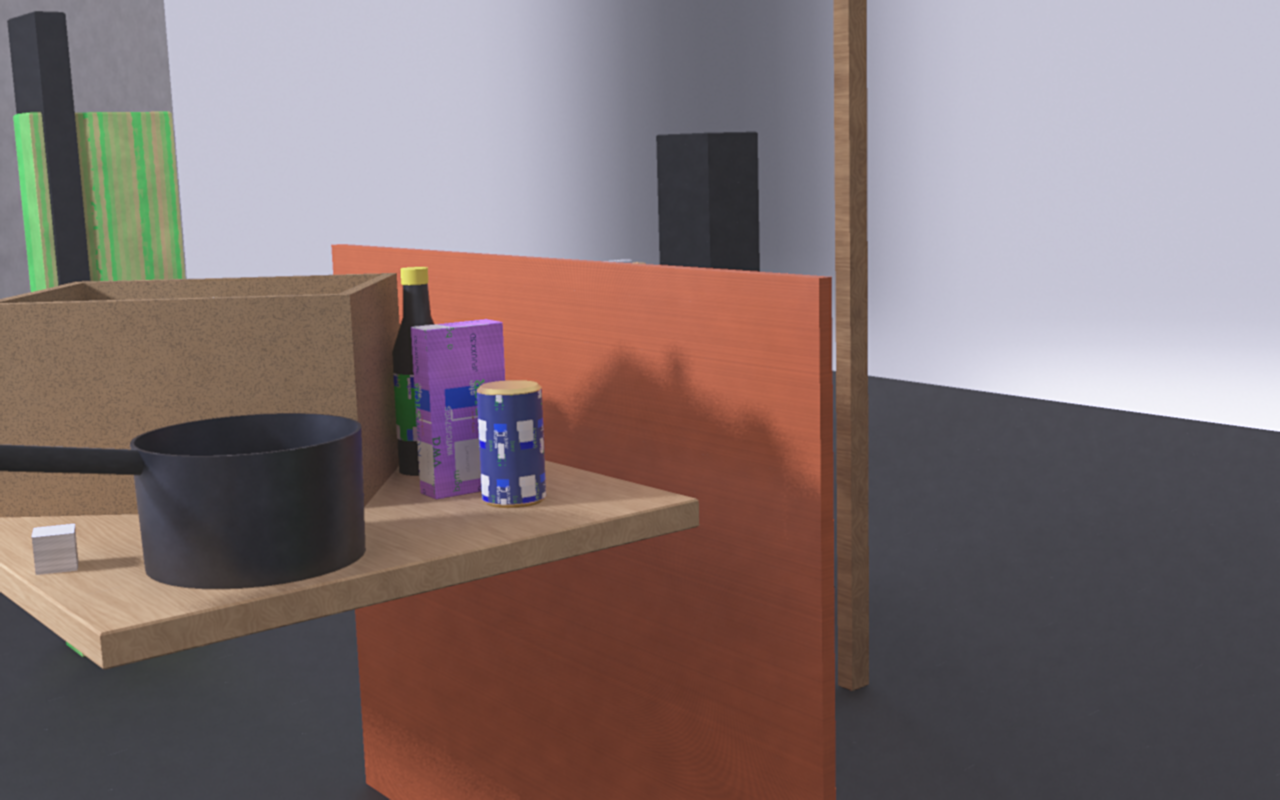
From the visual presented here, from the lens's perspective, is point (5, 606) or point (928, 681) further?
point (5, 606)

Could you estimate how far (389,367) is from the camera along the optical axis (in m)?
1.66

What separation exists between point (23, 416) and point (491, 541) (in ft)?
1.71

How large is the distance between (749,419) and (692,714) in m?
0.41

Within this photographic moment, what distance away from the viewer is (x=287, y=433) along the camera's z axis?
140.2 centimetres

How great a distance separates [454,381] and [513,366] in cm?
52.0

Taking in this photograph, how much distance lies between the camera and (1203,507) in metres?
4.31

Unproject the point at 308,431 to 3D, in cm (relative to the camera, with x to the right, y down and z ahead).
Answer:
(-31.7, 3.0, 139.6)

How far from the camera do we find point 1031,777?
2.53m

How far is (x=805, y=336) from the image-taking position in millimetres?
1581

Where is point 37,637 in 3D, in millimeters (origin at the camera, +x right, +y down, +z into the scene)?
(-1420, 560, 3439)

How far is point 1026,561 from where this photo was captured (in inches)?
150.13

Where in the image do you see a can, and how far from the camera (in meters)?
(511, 443), 1.464 meters

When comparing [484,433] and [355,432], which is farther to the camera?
[484,433]

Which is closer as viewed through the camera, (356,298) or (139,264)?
(356,298)

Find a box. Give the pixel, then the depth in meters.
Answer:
[452, 401], 1.521 meters

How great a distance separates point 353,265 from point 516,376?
0.48 m

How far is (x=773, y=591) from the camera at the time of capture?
5.494 feet

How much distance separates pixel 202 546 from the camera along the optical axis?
1223 mm
